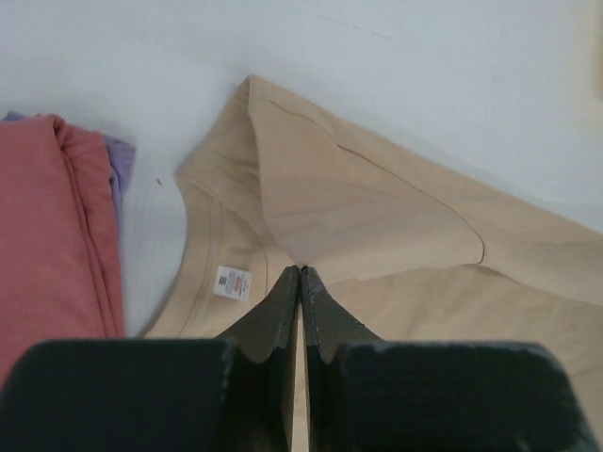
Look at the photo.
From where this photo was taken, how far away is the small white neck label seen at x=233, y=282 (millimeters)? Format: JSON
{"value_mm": 316}
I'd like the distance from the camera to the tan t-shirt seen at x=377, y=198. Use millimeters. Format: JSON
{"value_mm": 326}
